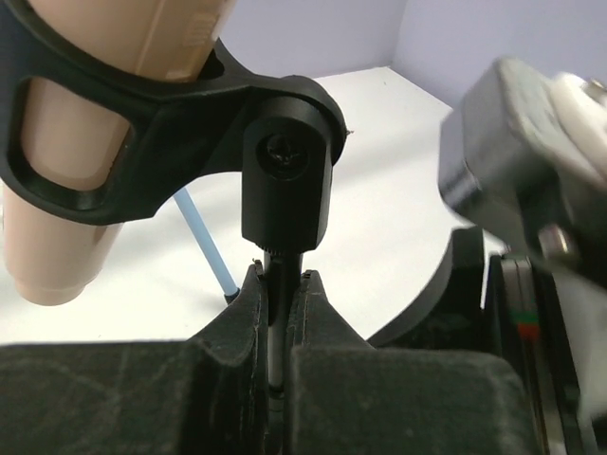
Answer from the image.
Comparing the spot at 147,284 with the spot at 94,138, the nearer to the camera is the spot at 94,138.
Between the spot at 549,346 and the spot at 284,191, the distance is 83 mm.
From the lens, the spot at 549,346 is about 100 mm away.
From the spot at 429,253 to the spot at 147,284 it is 330 mm.
Of the spot at 388,194 and the spot at 284,191, the camera is farther from the spot at 388,194.
